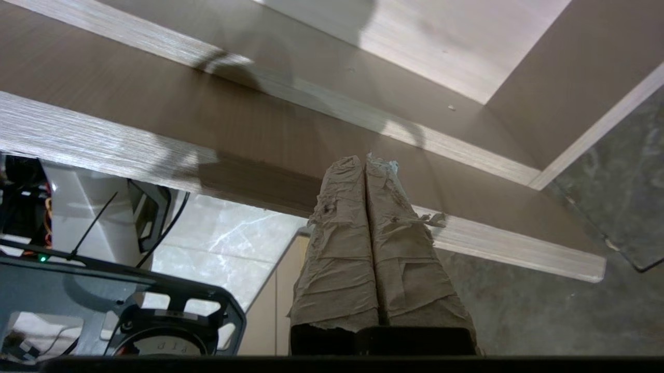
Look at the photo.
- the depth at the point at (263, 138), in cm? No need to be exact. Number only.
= 18
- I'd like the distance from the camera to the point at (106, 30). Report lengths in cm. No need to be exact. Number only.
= 19
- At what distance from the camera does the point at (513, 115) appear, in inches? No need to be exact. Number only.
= 13
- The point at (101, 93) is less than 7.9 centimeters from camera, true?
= No
